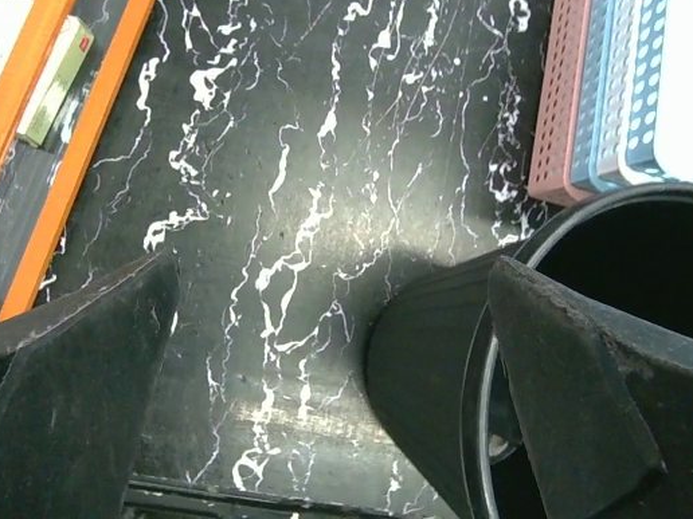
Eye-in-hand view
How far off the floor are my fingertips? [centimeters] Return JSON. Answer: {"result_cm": 34.9}
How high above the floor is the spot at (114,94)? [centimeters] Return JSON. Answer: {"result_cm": 1.8}
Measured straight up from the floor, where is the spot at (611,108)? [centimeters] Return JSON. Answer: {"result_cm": 13.4}
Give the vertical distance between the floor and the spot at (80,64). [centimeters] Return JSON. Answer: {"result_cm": 2.1}
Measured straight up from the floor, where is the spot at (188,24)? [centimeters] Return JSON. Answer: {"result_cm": 0.0}
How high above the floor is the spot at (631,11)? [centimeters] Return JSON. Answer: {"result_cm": 14.3}
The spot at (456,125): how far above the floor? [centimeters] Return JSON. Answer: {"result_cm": 0.0}
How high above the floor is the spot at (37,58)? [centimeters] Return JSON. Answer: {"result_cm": 15.7}
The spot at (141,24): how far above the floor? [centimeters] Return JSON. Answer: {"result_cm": 2.1}
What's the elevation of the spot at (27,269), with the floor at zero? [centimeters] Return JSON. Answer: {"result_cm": 2.3}
